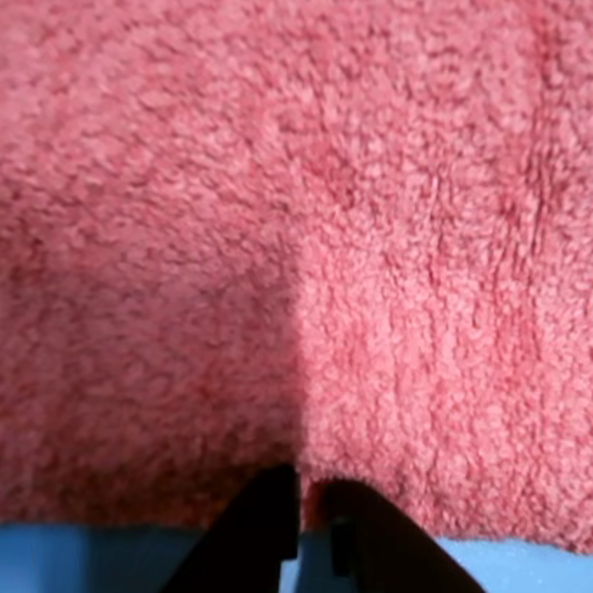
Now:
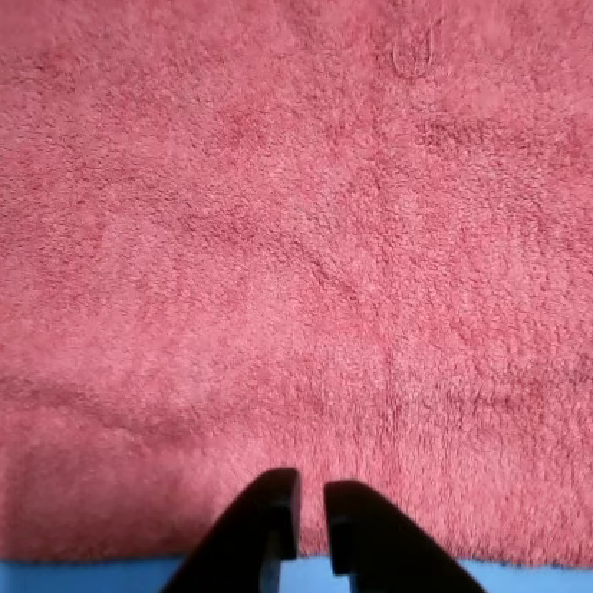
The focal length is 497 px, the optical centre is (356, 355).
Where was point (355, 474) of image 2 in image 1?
[426, 361]
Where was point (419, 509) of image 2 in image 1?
[578, 446]
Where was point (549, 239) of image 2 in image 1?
out of view
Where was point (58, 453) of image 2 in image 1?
out of view
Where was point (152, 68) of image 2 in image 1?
out of view
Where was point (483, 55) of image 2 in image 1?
out of view
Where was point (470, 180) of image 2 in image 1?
out of view
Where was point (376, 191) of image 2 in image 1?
out of view
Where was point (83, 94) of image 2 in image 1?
out of view
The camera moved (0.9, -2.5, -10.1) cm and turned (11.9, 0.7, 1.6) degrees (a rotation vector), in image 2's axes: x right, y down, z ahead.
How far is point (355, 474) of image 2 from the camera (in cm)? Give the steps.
Same point in image 1: (426, 361)
Lens distortion: small
Without the rotation = (426, 361) rotated by (-11.9, -0.7, -1.6) degrees = (423, 464)
Disparity in x = 423 − 355 = 68 px
Pixels from centre = 423 − 356 = 67 px
Depth = (focal length × move right − pixels from centre × move ahead) ÷ disparity = (497 × 0.9 − 67 × (-10.1)) ÷ 68 = (447.3 − (-676.7)) ÷ 68 = 1124 ÷ 68 = 16.5 cm
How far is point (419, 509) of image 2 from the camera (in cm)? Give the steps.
Same point in image 1: (578, 446)
Lens distortion: small
Without the rotation = (578, 446) rotated by (-11.9, -0.7, -1.6) degrees = (588, 551)
Disparity in x = 588 − 419 = 169 px
Pixels from centre = 588 − 356 = 232 px
Depth = (focal length × move right − pixels from centre × move ahead) ÷ disparity = (497 × 0.9 − 232 × (-10.1)) ÷ 169 = (447.3 − (-2343.2)) ÷ 169 = 2790.5 ÷ 169 = 16.5 cm
